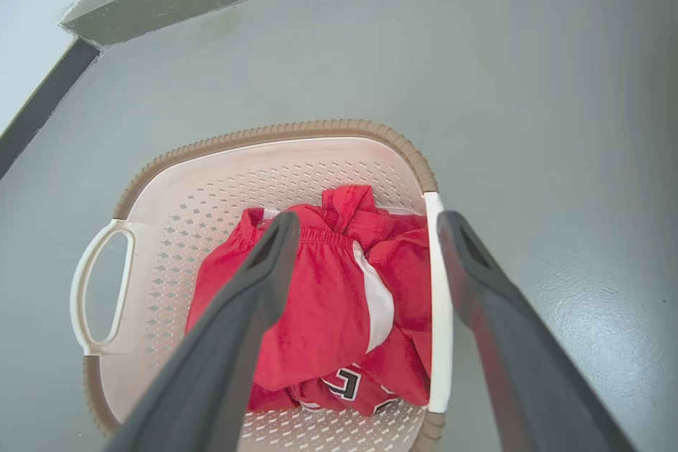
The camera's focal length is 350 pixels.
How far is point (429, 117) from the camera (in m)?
0.327
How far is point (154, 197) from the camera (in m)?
0.279
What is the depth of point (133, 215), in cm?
27.2
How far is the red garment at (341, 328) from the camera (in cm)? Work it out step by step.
Actual size: about 16.0 cm
Opposite edges: (339, 408), (346, 187)
Size in the image = sqrt((346 - 339)^2 + (408 - 187)^2) = 221 px
Distance = focal length * actual size / size in the image = 350 * 16.0 / 221 = 25.3 cm
